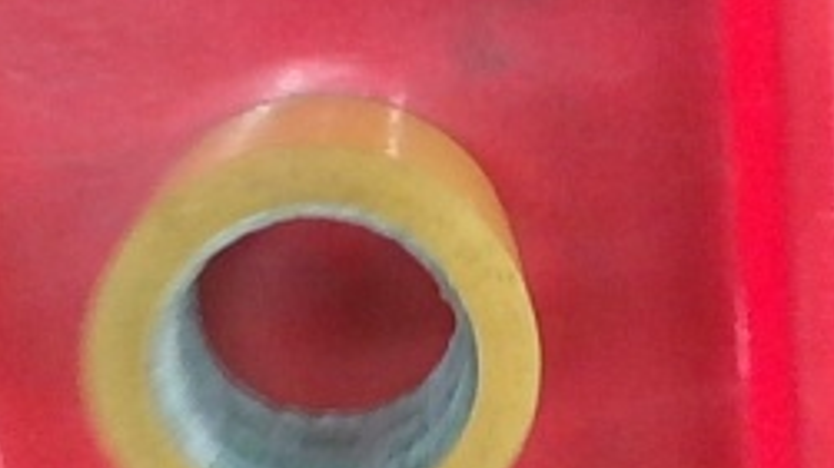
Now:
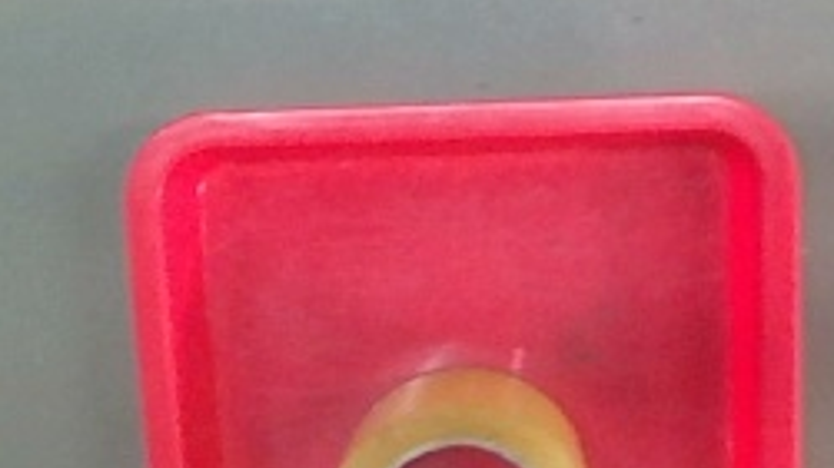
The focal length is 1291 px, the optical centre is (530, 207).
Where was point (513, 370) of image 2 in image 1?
[378, 90]
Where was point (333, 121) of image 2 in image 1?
out of view
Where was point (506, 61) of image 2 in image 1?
out of view
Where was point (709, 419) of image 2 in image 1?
[697, 143]
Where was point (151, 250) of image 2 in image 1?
out of view
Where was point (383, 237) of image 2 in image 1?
out of view
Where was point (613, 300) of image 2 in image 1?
out of view
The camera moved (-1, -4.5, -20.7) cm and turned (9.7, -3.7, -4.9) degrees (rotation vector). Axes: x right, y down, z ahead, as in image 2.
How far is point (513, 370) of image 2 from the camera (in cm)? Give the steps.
In image 1: (378, 90)
Lens distortion: small
Without the rotation = (378, 90) rotated by (-9.7, 3.7, 4.9) degrees = (463, 300)
Shift in y = 300 - 370 = -70 px
Pixels from centre = 300 - 207 = 93 px
Depth = (focal length * move down - pixels from centre * move ahead) / shift = (1291 * (-4.5) - 93 * (-20.7)) / (-70) = (-5809.5 - (-1925.1)) / (-70) = -3884.4 / (-70) = 55.5 cm
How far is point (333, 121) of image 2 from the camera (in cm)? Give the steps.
In image 1: out of view, so can't triangulate
Depth by eye: about 51.1 cm
